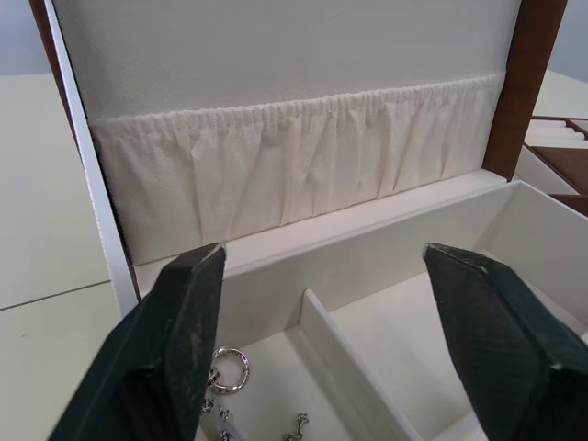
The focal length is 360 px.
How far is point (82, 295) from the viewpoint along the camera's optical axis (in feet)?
0.660

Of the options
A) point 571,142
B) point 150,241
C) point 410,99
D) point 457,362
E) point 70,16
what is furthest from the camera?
point 571,142

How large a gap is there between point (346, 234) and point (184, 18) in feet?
0.360

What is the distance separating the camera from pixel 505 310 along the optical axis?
0.063 m

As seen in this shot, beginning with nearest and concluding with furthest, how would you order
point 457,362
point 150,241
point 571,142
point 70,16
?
point 457,362 < point 70,16 < point 150,241 < point 571,142

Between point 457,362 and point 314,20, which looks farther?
point 314,20

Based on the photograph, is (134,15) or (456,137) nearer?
(134,15)

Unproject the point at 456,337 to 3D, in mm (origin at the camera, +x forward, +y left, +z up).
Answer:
(80, -36, -26)

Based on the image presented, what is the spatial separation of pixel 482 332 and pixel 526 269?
0.579 ft

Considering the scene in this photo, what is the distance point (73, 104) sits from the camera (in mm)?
87

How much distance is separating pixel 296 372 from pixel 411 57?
16.6 centimetres

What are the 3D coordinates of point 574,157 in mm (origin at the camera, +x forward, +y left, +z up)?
(316, -246, 55)

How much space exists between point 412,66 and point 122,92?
0.464 ft

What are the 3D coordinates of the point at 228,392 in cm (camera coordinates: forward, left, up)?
(15.4, 2.8, -7.4)

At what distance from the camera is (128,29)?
0.125 m

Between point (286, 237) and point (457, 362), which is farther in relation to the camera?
point (286, 237)

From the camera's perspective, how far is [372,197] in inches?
8.12

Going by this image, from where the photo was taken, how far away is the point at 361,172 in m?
0.198

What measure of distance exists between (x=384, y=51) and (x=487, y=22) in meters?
0.067

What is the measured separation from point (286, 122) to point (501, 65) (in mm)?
137

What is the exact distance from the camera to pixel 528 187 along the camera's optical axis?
0.211m

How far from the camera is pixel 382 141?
19.4 cm

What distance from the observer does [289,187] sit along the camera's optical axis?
0.587ft
